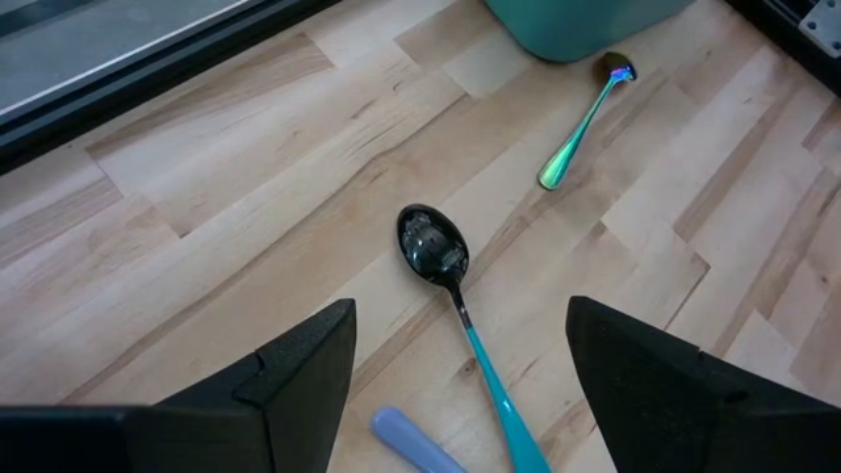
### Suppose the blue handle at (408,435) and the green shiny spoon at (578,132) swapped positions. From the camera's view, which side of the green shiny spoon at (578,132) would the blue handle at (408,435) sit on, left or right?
right

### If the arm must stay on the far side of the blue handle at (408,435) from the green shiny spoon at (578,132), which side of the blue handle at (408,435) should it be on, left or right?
left

